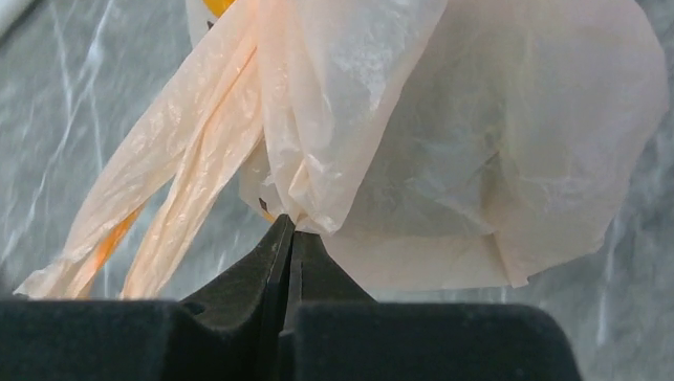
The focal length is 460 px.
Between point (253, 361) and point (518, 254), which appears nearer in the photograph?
point (253, 361)

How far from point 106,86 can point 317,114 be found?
0.795ft

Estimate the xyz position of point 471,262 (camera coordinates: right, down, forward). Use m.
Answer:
(0.049, 0.026, 0.173)

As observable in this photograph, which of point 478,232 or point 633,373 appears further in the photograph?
point 633,373

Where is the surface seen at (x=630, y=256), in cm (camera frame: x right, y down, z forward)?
(13.7, 3.1, 22.0)

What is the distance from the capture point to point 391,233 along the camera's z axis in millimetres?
160

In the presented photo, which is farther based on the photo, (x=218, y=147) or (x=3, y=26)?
(x=3, y=26)

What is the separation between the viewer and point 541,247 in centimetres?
16.2

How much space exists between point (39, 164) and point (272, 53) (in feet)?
0.857

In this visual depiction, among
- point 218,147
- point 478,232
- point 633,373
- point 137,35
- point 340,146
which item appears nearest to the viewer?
point 340,146

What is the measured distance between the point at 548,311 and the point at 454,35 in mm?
157

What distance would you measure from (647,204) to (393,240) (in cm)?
13.9

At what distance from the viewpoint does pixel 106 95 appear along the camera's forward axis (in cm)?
29.3

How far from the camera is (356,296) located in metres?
0.083

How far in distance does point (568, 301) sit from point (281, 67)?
0.185 meters

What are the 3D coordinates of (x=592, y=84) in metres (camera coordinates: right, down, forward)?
(0.074, -0.031, 0.134)

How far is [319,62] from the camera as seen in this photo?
0.110 metres

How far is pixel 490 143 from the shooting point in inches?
5.62

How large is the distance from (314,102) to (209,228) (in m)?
0.179

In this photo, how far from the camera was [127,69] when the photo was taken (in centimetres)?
29.1

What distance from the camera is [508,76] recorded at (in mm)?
134

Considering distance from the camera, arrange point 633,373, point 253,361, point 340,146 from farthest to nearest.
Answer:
point 633,373
point 340,146
point 253,361

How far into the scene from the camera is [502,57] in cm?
13.2
